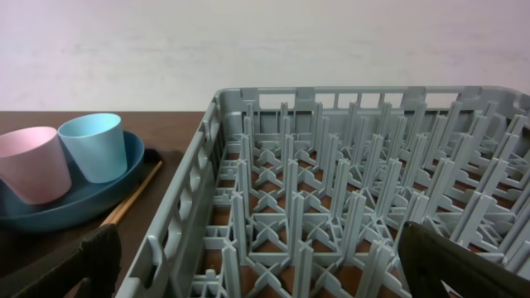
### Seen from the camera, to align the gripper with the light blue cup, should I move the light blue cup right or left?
right

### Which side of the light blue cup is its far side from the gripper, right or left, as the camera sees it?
left

